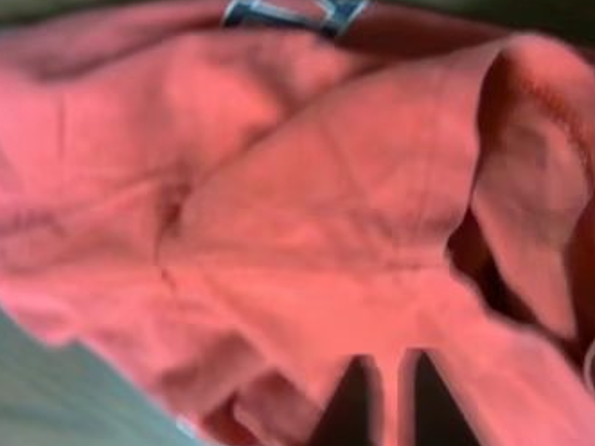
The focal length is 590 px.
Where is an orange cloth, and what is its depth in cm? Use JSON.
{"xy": [241, 204], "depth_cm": 22.4}
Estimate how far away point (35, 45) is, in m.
0.26
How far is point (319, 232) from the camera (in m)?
0.22
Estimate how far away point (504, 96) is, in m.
0.19
